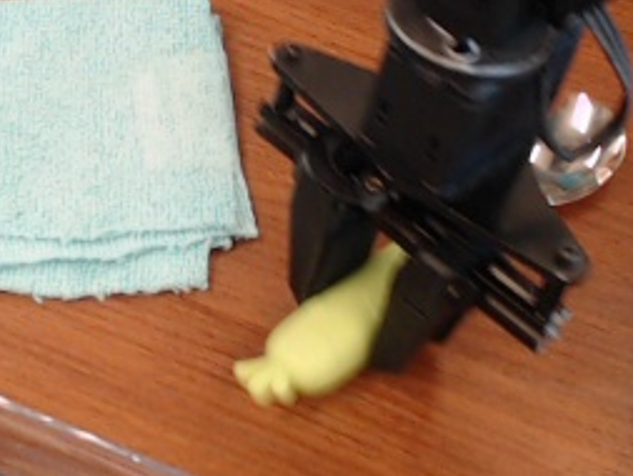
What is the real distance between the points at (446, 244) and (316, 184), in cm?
3.8
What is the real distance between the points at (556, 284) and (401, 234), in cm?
4.9
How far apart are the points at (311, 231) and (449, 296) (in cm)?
4.5
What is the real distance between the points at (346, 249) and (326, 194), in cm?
3.5
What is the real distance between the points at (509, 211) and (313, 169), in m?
0.053
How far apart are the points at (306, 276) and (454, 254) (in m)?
0.053
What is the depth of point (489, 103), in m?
0.355
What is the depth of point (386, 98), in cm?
36.8
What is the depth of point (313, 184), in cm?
39.6
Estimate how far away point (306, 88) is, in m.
0.392
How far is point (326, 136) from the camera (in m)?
0.398
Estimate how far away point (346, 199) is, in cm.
39.7
